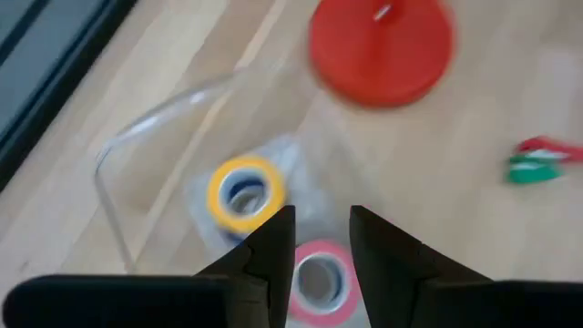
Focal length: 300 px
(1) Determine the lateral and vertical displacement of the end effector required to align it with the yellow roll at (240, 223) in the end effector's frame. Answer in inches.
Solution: left by 2.1 in and down by 2.6 in
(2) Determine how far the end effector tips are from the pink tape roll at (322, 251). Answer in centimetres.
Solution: 13.1 cm
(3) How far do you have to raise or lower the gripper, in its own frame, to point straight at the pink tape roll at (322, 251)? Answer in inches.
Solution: down by 3.4 in
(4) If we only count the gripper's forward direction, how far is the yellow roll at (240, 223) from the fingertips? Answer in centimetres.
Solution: 10.6 cm
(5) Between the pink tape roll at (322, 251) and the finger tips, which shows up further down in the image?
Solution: the pink tape roll at (322, 251)
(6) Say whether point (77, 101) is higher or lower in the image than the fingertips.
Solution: higher
